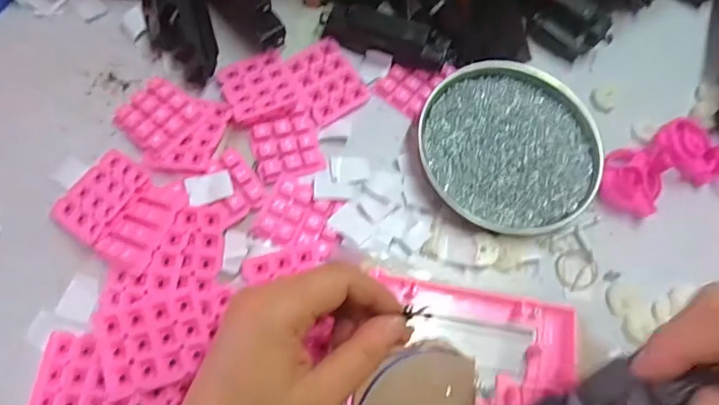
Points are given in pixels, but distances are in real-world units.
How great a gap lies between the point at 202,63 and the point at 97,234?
5.44 inches

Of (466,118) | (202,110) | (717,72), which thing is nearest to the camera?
(202,110)

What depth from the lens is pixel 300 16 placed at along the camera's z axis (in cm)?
39.4

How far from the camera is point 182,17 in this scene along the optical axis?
356 mm

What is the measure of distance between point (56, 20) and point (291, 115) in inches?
8.09

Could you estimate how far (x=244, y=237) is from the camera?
0.337m

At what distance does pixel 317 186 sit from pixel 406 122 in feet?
0.306

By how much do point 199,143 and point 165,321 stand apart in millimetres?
124

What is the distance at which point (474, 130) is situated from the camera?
1.228 ft

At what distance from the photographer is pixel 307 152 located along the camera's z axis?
1.157 feet

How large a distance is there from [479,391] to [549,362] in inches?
1.89

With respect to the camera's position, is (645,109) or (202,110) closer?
(202,110)

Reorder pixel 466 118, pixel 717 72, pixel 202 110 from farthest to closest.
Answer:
pixel 717 72 > pixel 466 118 > pixel 202 110

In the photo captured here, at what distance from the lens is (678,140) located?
1.222 feet

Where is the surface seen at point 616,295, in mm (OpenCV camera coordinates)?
(185, 67, 346)

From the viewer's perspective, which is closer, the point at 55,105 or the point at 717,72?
the point at 55,105

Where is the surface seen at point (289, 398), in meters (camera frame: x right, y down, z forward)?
(-0.031, 0.086, 0.211)

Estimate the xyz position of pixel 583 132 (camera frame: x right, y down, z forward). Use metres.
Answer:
(0.172, -0.054, 0.369)

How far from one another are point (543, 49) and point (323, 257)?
0.262 metres

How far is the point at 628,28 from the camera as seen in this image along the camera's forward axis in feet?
1.410

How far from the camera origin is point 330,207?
1.121 ft

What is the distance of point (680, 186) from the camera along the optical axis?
0.382m
